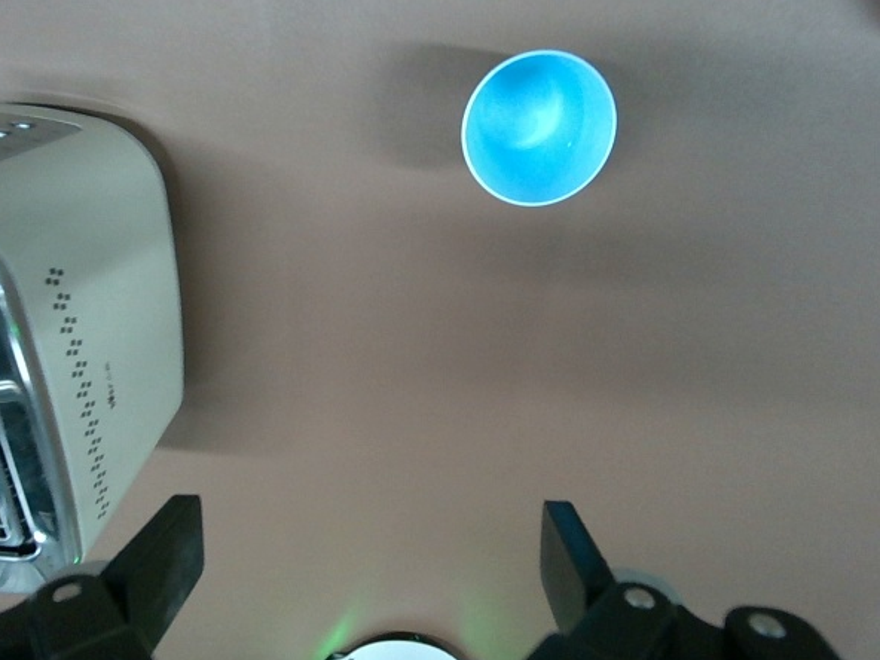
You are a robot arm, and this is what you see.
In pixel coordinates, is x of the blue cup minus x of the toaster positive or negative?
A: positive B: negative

A

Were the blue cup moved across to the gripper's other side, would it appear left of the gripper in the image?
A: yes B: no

A

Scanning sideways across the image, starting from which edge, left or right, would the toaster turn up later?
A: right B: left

A

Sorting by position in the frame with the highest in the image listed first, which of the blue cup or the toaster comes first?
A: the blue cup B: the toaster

A

